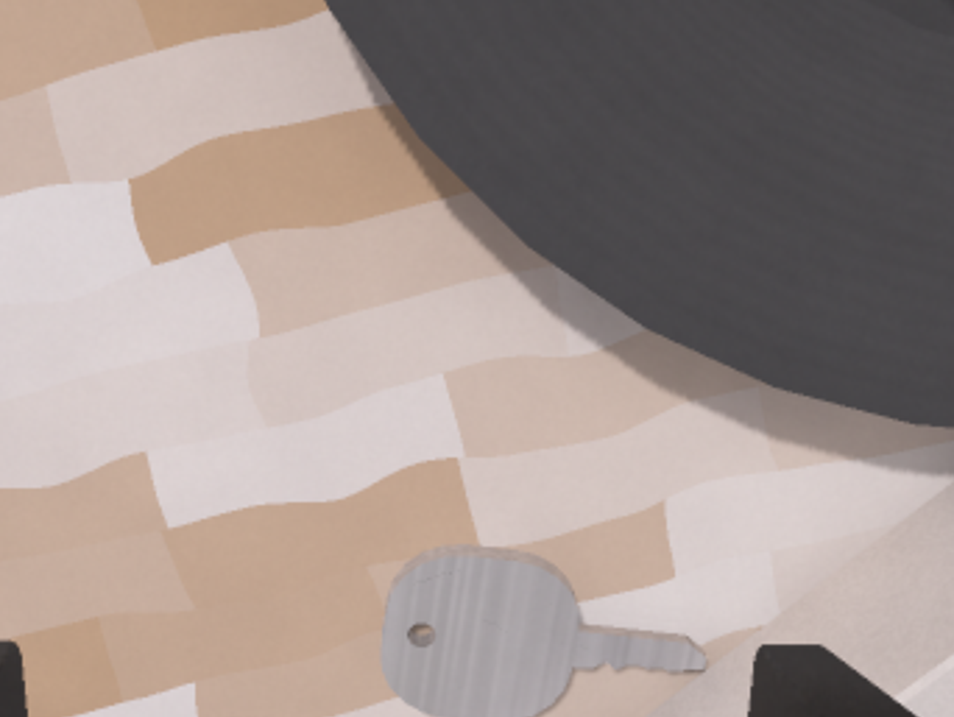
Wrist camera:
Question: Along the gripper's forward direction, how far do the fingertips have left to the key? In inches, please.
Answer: Approx. 2.1 inches.

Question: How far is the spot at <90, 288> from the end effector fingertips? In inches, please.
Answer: Approx. 2.9 inches.

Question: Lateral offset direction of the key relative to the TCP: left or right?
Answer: Right.

